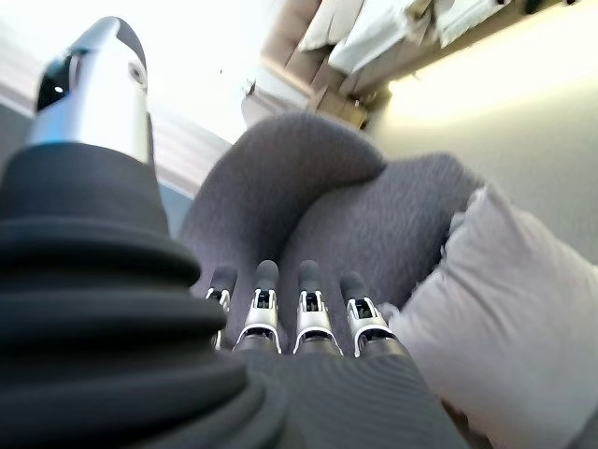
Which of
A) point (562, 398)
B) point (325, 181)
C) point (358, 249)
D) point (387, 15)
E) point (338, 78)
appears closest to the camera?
point (562, 398)

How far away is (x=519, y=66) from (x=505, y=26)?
0.493 feet

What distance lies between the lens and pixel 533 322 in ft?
1.476

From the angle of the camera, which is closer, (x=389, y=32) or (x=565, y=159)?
(x=565, y=159)

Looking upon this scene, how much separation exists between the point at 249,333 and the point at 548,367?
22.22 inches

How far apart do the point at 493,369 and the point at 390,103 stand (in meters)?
1.638

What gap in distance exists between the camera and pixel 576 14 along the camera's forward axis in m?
0.872

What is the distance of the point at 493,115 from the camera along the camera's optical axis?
3.449 feet

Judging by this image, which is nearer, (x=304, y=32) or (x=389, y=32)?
(x=389, y=32)

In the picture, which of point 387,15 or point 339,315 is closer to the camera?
point 339,315

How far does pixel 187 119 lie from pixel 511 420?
6.771 feet

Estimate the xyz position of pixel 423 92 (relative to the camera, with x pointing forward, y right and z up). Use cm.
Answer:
(153.0, 75.8, 58.5)

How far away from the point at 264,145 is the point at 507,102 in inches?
33.51

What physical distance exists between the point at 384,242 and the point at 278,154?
490 millimetres

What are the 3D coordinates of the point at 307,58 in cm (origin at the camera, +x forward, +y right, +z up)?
(215.8, 22.7, 107.4)

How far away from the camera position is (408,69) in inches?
56.74

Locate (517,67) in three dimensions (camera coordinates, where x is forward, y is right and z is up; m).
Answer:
(1.065, 0.858, 0.491)

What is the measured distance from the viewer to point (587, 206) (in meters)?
0.676

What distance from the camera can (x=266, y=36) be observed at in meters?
2.097

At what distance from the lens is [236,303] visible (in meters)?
0.817

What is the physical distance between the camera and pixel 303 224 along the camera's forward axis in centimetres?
103.3

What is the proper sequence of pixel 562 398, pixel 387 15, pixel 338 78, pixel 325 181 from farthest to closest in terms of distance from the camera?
pixel 338 78 > pixel 387 15 > pixel 325 181 > pixel 562 398

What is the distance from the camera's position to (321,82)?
2145 mm
